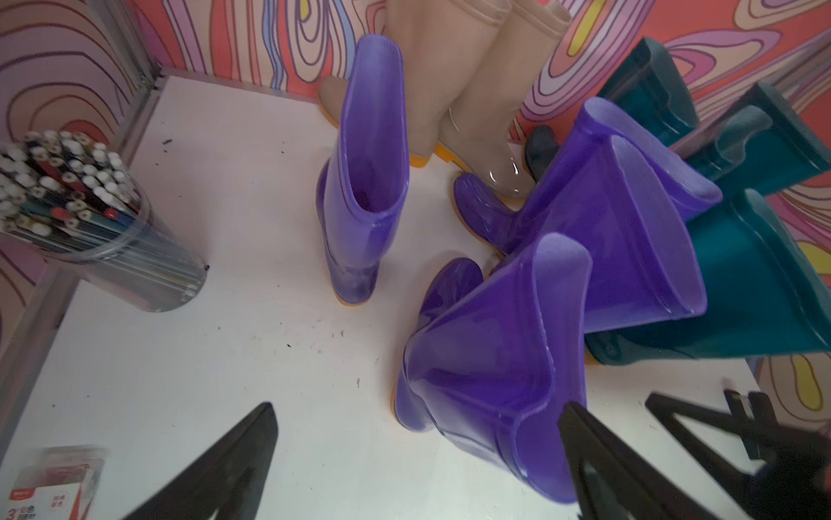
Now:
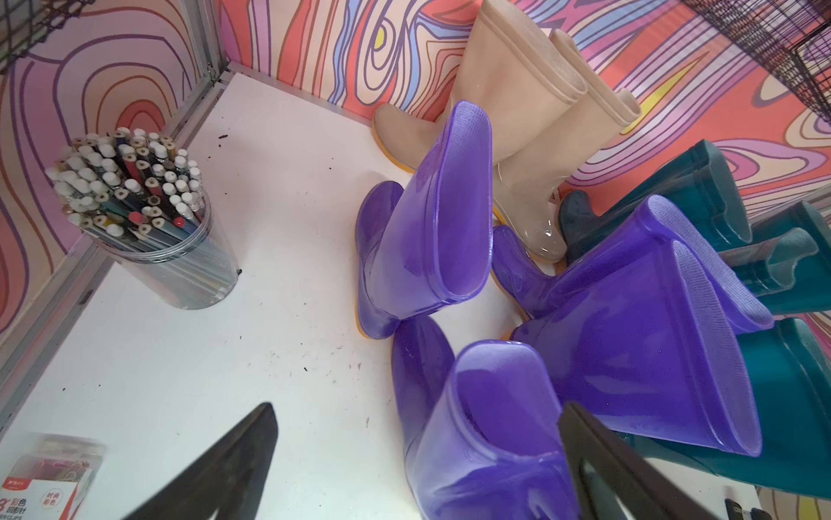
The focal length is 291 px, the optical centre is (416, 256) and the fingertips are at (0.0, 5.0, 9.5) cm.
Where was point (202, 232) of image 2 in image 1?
[144, 225]
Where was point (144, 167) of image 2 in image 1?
[58, 163]
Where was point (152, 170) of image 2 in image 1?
[68, 166]
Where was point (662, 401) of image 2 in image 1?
[612, 287]
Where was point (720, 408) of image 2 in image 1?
[664, 279]
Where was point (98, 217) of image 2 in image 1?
[20, 219]
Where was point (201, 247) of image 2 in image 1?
[149, 241]
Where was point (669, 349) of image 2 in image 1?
[618, 241]
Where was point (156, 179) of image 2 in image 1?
[74, 174]
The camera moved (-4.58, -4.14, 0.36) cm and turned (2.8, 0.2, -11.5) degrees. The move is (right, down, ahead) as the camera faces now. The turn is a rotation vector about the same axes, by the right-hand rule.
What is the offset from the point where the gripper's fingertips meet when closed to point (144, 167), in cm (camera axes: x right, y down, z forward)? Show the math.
Match in image 1: (58, 163)
Lens distortion: small
Without the rotation = (58, 163) rotated by (-2.8, -0.2, 11.5) degrees = (87, 110)
Disparity in x = 87 - 144 = -57 px
Pixels from centre = 87 - 416 = -329 px
Depth = (focal length * move right - pixels from centre * move ahead) / disparity = (291 * (-4.58) - (-329) * 0.36) / (-57) = (-1332.78 - (-118.44)) / (-57) = -1214.34 / (-57) = 21.3 cm
Right of the camera ≈ -20.1 cm
Down from the camera ≈ -6.1 cm
Offset = (right, down, depth) - fingertips = (-20.1, -6.1, 21.3) - (0.0, 5.0, 9.5) = (-20.1, -11.1, 11.8) cm
Is that point where the fingertips would close? no
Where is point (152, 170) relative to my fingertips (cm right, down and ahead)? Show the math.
Match in image 1: (68, 166)
Lens distortion: small
Without the rotation = (68, 166) rotated by (-2.8, -0.2, 11.5) degrees = (95, 115)
Disparity in x = 95 - 152 = -57 px
Pixels from centre = 95 - 416 = -321 px
Depth = (focal length * move right - pixels from centre * move ahead) / disparity = (291 * (-4.58) - (-321) * 0.36) / (-57) = (-1332.78 - (-115.56)) / (-57) = -1217.22 / (-57) = 21.4 cm
Right of the camera ≈ -19.6 cm
Down from the camera ≈ -6.0 cm
Offset = (right, down, depth) - fingertips = (-19.6, -6.0, 21.4) - (0.0, 5.0, 9.5) = (-19.6, -11.0, 11.9) cm
Is that point where the fingertips would close? no
